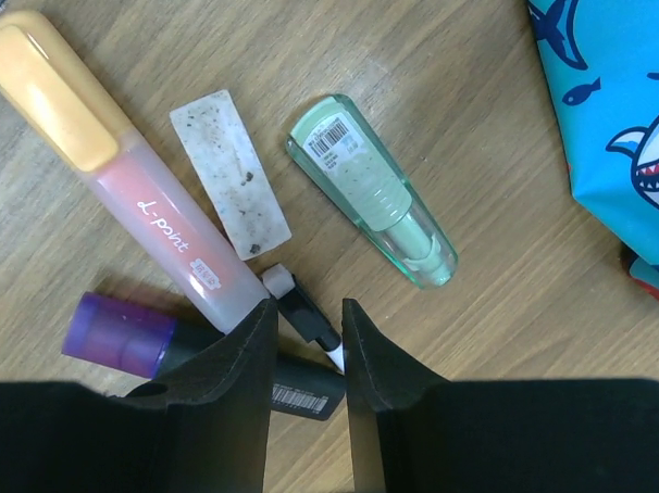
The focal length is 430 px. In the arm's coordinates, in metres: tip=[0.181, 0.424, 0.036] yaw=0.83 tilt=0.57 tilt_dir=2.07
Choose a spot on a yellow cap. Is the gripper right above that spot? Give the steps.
Yellow cap: at (24, 57)
Going straight down, the gripper lands at: (303, 296)
Offset right in the picture: about -0.075 m
Offset up in the picture: about 0.080 m
Picture right, in the arm's axes = (cos(yaw), sin(yaw)) = (cos(0.83), sin(0.83)) = (0.675, 0.738)
Picture up, in the arm's axes = (-sin(yaw), cos(yaw)) = (-0.738, 0.675)
Move = offset right * picture right + offset up * picture up = -0.075 * (0.675, 0.738) + 0.080 * (-0.738, 0.675) = (-0.110, -0.001) m
Goal = tip + move = (0.181, 0.424) + (-0.110, -0.001) = (0.071, 0.423) m
Length of the move = sqrt((-0.110)^2 + (-0.001)^2) = 0.110 m
Lined up (within 0.02 m)? 0.110 >= 0.02, so no
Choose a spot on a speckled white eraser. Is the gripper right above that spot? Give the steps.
Speckled white eraser: at (208, 124)
Going straight down, the gripper lands at: (303, 296)
Offset right in the picture: about -0.028 m
Offset up in the picture: about 0.062 m
Picture right, in the arm's axes = (cos(yaw), sin(yaw)) = (cos(0.83), sin(0.83)) = (0.675, 0.738)
Picture up, in the arm's axes = (-sin(yaw), cos(yaw)) = (-0.738, 0.675)
Move = offset right * picture right + offset up * picture up = -0.028 * (0.675, 0.738) + 0.062 * (-0.738, 0.675) = (-0.065, 0.021) m
Goal = tip + move = (0.181, 0.424) + (-0.065, 0.021) = (0.116, 0.445) m
Length of the move = sqrt((-0.065)^2 + 0.021^2) = 0.068 m
Lined up (within 0.02 m)? 0.068 >= 0.02, so no
